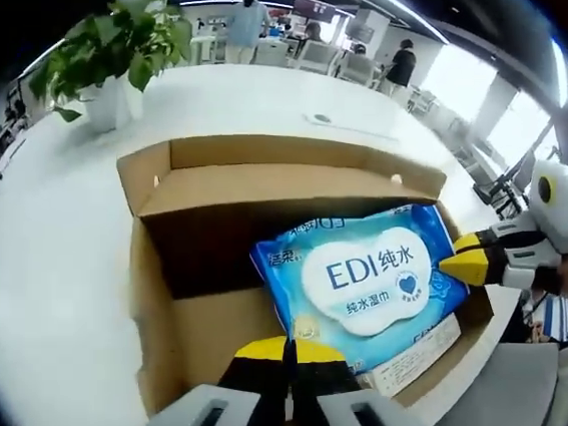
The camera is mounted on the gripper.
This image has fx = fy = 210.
**how far is it pixel 332,171 to pixel 279,369
(Unit: inches) Roughly is fine. Say it as you would aloud.**
Nine inches.

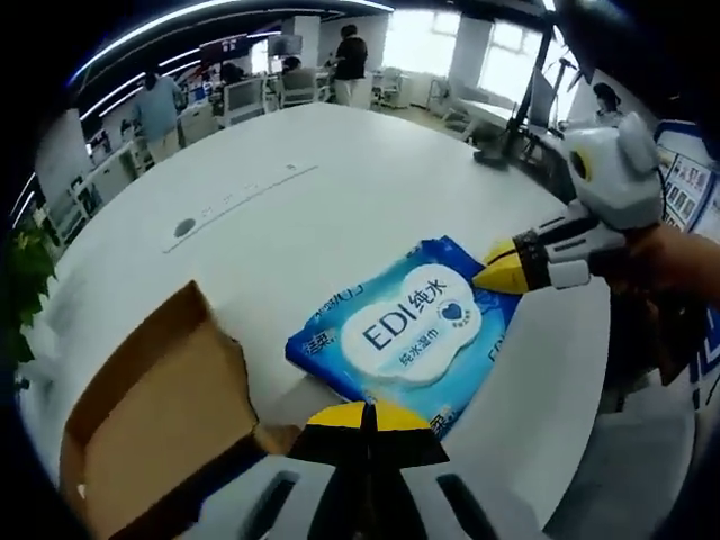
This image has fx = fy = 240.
**how far is it pixel 443,359 to pixel 340,379
(Unit: inches) Roughly is fine. Say it as you would aloud.**
Three inches.

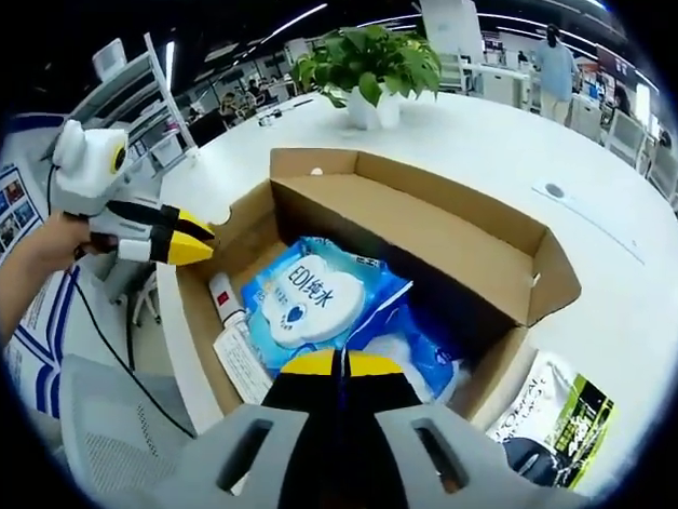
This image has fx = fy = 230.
**how far is it pixel 256,398 to pixel 410,118
(Unit: inches) Roughly is fine. Say it as you would aloud.**
Twenty-seven inches.

